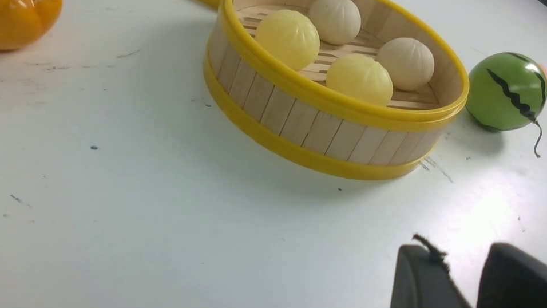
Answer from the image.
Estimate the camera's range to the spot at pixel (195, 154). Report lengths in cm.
About 36.0 cm.

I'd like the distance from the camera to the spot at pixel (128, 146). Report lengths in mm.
That's 341 mm.

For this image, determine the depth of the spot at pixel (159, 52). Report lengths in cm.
43.7 cm from the camera.

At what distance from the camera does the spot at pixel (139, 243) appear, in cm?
About 28.9 cm.

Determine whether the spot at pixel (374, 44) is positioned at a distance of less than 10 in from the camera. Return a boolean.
false

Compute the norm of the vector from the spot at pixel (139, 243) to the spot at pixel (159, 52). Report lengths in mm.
The distance is about 202 mm.

